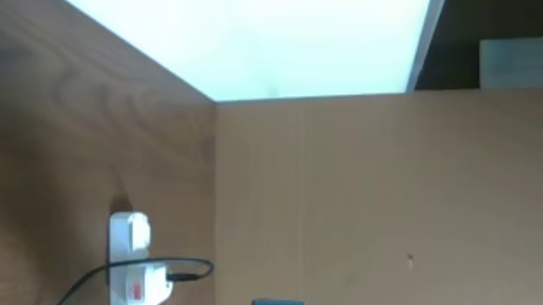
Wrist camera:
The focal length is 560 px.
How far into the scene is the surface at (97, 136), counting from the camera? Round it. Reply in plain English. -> It's 62 cm away.
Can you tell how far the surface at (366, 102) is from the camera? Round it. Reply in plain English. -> 103 cm or so.
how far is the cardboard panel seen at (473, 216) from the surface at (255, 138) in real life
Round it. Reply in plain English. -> 41 cm
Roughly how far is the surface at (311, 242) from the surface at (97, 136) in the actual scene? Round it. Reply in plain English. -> Straight line: 51 cm.
